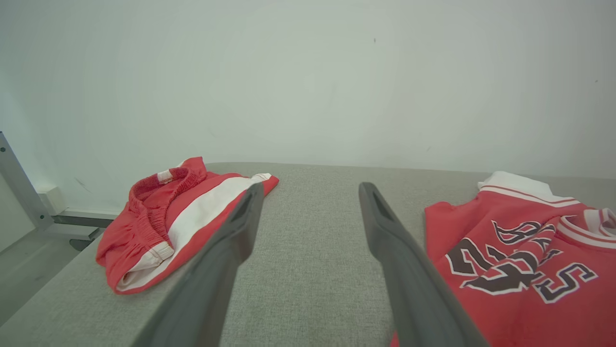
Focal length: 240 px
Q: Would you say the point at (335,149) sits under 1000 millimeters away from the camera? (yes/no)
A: yes
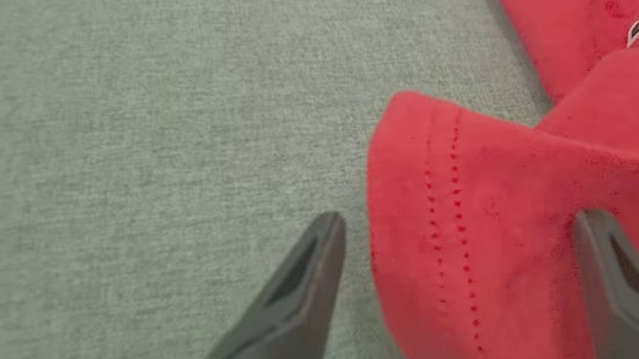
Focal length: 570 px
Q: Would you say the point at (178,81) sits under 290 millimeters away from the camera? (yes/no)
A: yes
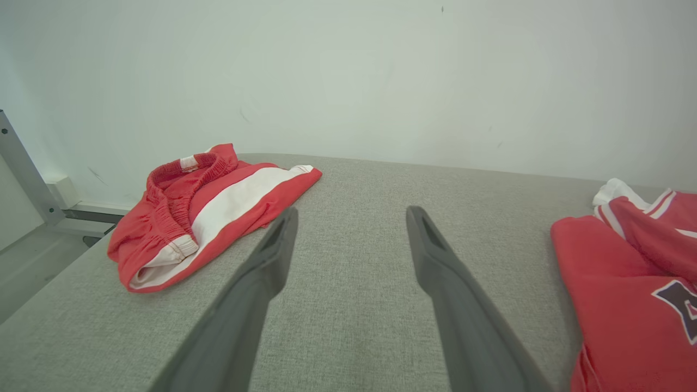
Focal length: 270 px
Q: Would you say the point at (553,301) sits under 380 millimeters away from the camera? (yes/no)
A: yes
